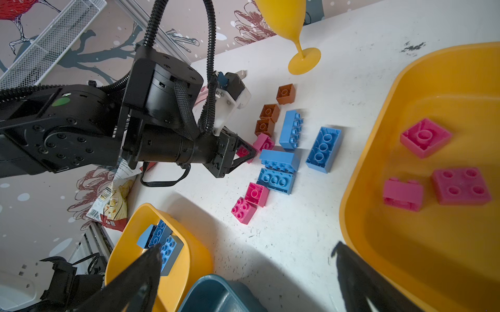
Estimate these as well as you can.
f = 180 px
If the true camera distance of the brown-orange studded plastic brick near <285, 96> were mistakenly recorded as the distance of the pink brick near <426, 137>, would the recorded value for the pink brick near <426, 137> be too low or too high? Too high
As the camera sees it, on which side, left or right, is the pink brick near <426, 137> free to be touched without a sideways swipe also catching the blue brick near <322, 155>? Right
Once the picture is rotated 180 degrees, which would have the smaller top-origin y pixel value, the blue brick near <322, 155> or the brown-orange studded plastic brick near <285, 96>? The blue brick
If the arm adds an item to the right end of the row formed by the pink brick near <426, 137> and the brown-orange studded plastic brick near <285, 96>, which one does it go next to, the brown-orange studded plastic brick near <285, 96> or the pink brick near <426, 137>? The pink brick
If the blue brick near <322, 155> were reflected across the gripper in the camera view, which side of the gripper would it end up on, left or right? Left
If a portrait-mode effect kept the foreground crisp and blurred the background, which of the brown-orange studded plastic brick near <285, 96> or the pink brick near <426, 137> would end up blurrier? The brown-orange studded plastic brick
